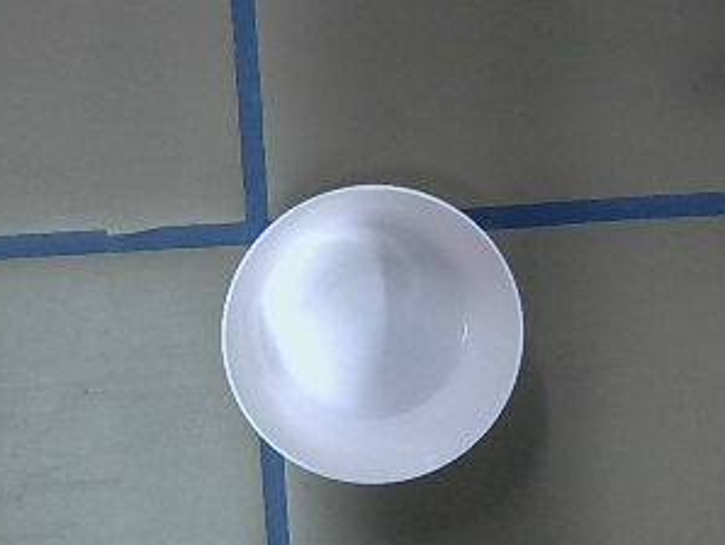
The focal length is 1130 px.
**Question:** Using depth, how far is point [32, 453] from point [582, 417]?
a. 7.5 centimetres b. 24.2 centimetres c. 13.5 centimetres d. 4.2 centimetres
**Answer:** b

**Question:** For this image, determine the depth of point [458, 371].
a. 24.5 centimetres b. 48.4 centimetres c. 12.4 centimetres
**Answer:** b

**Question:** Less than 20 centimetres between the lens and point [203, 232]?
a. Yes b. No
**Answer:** b

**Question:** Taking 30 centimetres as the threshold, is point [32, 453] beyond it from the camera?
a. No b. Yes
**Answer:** b

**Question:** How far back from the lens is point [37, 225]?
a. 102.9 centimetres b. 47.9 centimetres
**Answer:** b

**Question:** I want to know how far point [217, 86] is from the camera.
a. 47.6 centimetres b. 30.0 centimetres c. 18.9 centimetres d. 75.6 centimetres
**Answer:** a

